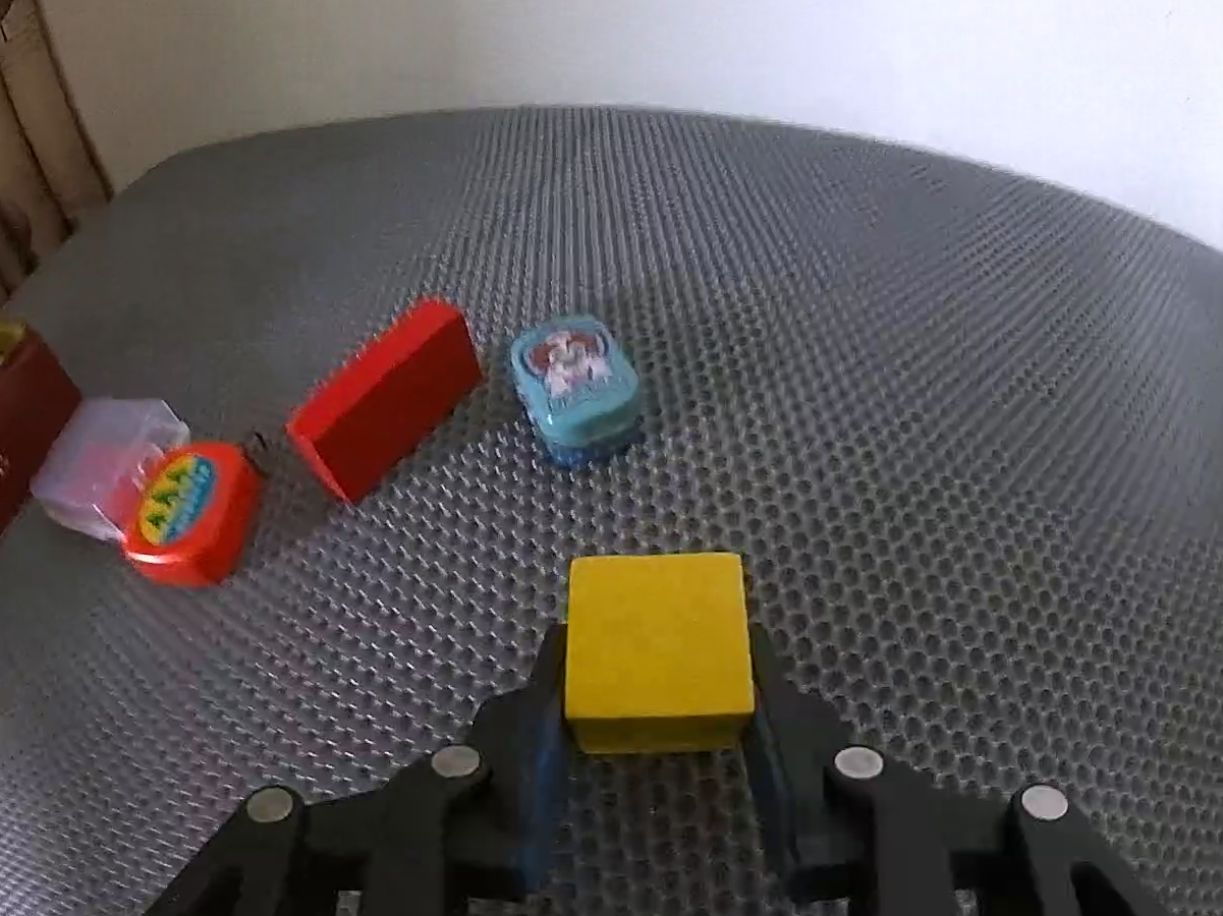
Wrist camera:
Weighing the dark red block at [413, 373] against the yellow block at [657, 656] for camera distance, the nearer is the yellow block.
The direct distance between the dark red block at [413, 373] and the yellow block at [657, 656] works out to 11.1cm.
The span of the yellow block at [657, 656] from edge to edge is 3.0cm.
